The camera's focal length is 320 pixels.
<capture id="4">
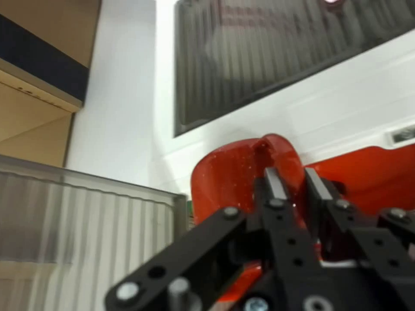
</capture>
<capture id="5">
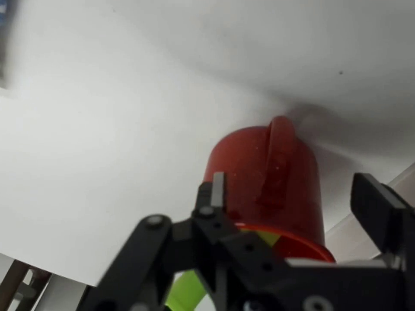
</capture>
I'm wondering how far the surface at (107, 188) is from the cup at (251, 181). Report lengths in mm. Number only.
174
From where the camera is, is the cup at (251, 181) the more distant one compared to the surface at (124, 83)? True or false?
false
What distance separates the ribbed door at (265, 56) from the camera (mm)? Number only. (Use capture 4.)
299
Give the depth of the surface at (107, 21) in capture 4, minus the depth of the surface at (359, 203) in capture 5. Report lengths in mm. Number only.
1369
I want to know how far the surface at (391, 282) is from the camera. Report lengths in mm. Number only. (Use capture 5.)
86
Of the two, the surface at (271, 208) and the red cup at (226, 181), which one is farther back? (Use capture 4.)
red cup at (226, 181)
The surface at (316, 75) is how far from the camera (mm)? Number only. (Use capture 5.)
177
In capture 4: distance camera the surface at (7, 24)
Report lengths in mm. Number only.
1059
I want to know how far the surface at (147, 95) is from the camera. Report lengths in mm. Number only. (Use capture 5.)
213
